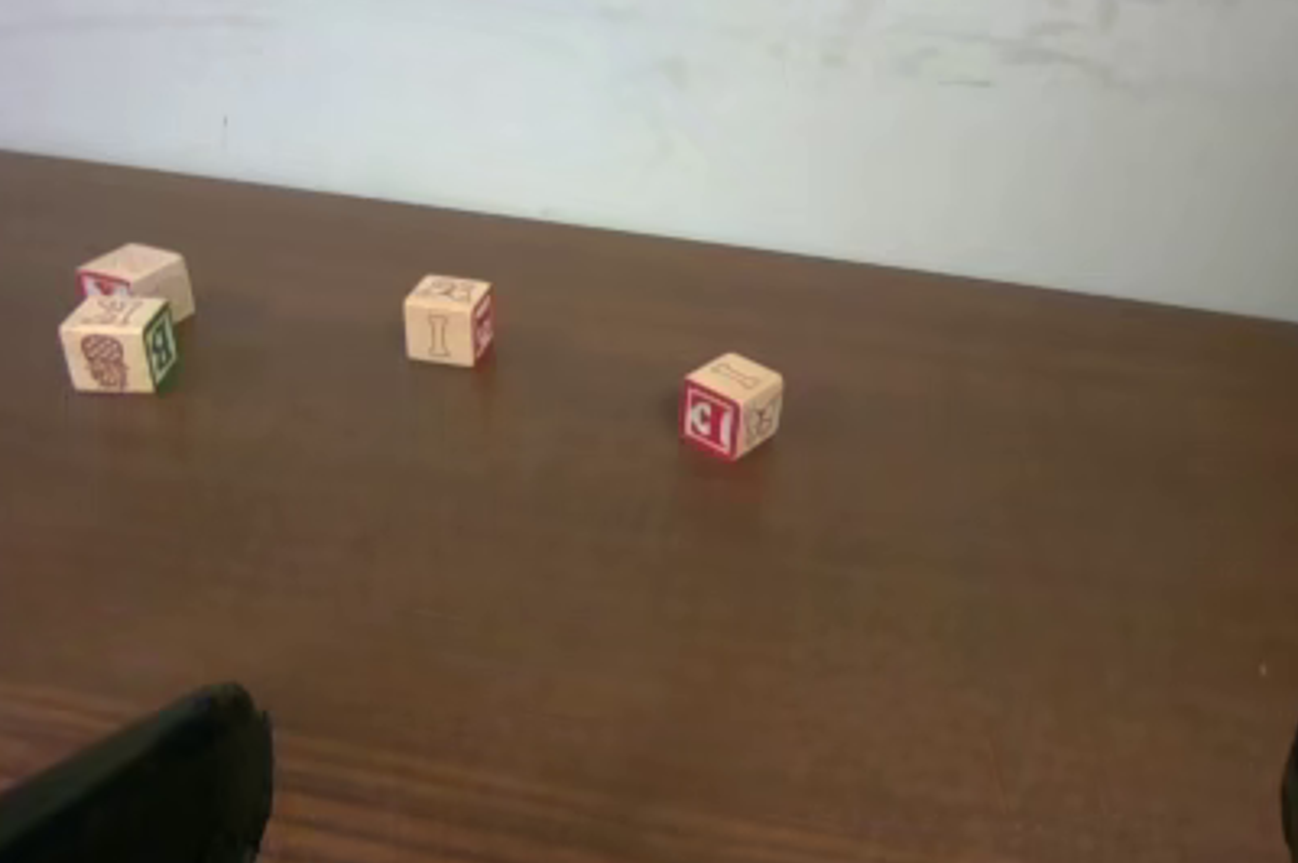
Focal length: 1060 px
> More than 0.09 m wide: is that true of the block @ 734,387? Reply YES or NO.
NO
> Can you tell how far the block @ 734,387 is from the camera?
About 16.9 in.
